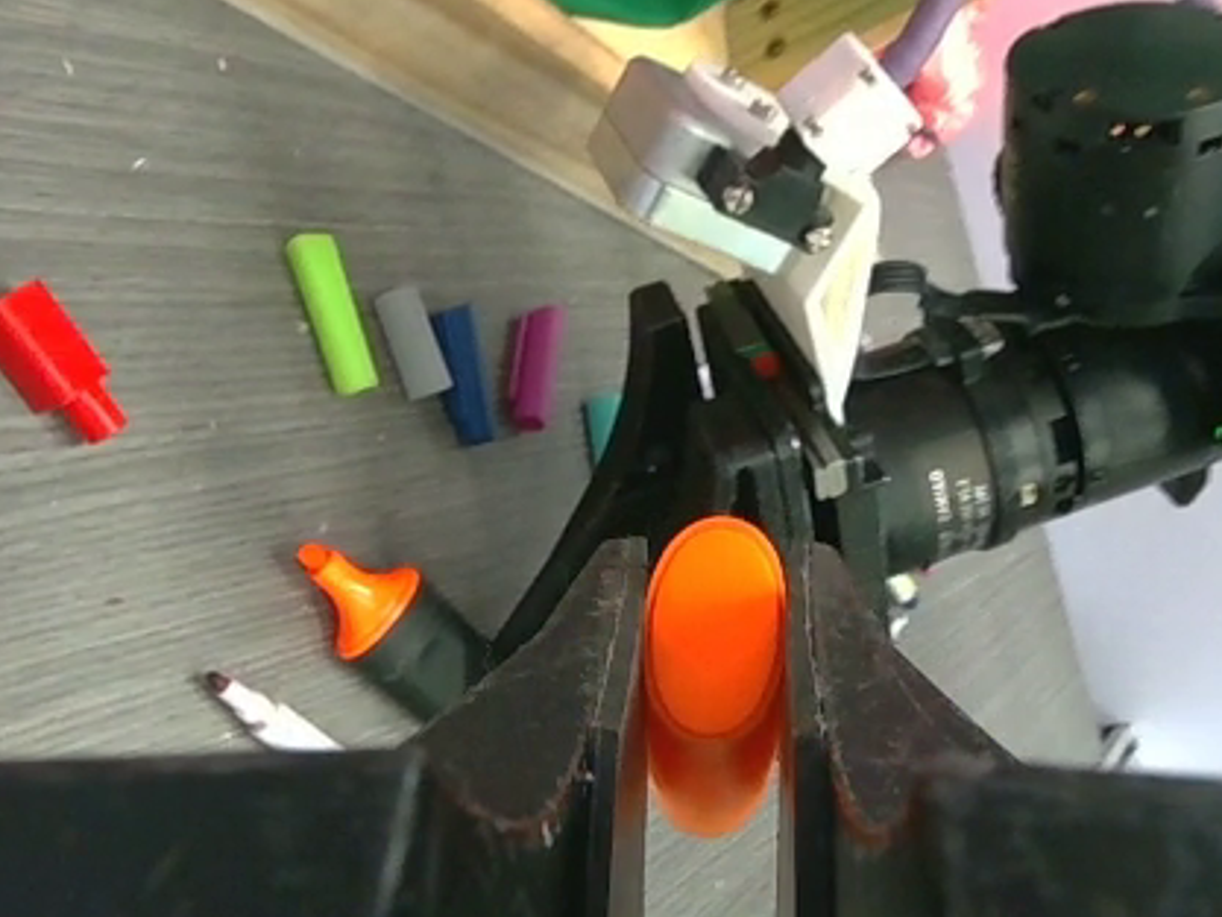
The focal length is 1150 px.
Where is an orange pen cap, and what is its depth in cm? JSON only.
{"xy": [373, 602], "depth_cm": 27.7}
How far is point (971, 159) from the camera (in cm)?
82.3
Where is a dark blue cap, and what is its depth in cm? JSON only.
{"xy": [470, 405], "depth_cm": 32.8}
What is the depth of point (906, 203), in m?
0.705
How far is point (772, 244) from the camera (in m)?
0.229
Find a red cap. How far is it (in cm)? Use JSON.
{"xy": [27, 332], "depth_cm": 22.4}
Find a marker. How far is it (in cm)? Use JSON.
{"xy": [268, 719], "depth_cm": 25.3}
